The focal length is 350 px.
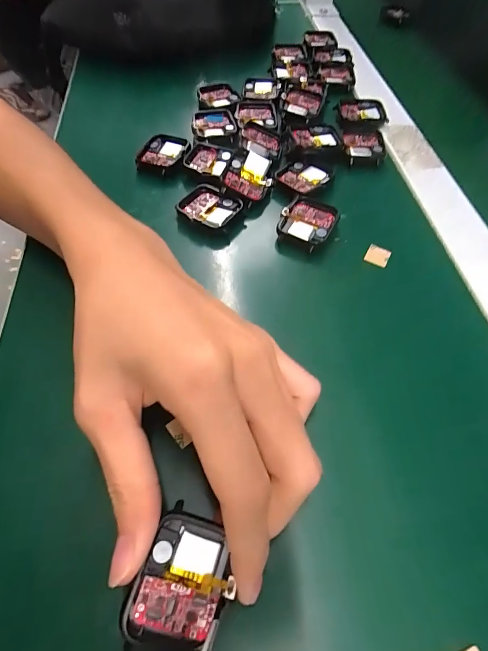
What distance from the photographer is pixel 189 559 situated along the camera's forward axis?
0.455 feet

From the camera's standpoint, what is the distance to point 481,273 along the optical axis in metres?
0.270

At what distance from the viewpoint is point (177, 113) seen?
0.465 m

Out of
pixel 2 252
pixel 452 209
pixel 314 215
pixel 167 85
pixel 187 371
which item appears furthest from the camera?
pixel 2 252

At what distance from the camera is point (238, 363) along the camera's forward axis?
0.441ft

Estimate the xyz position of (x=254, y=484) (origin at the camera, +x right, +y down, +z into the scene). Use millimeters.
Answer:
(4, 56, 124)

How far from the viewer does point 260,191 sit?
277 mm

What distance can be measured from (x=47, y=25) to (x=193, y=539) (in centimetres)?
54.6

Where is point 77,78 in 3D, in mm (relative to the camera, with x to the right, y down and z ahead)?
(-225, -335, 479)

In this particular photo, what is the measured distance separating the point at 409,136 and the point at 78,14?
1.242ft

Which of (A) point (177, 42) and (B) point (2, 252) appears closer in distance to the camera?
(A) point (177, 42)

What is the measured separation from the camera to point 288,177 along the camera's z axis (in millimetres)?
282

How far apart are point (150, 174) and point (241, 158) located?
0.076 meters

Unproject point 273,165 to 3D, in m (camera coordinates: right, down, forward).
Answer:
(0.024, -0.129, 0.285)

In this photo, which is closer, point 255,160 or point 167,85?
point 255,160

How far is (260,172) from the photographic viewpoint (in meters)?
0.280

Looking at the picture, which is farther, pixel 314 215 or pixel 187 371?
pixel 314 215

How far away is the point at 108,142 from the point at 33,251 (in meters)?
0.436

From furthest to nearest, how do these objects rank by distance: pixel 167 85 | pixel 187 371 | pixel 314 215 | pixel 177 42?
1. pixel 167 85
2. pixel 177 42
3. pixel 314 215
4. pixel 187 371

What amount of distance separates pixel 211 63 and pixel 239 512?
463 millimetres

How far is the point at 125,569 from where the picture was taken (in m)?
0.126

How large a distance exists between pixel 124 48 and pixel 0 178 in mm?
274

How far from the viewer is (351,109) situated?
1.097 ft
